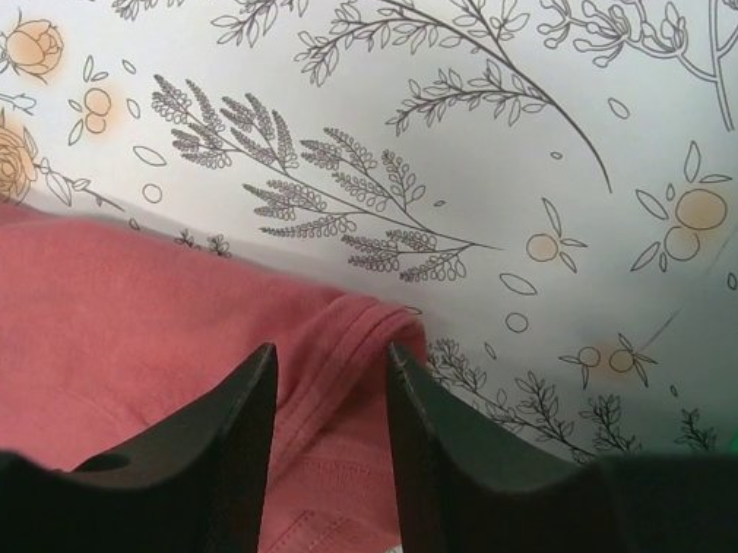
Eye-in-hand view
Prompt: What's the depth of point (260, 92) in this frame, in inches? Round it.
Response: approximately 7 in

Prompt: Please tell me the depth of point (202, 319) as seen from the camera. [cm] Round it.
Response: approximately 17 cm

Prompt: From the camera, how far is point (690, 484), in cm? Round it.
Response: approximately 3 cm

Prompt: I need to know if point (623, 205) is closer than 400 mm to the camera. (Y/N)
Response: Y

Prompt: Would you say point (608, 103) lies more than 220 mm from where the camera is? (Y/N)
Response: N

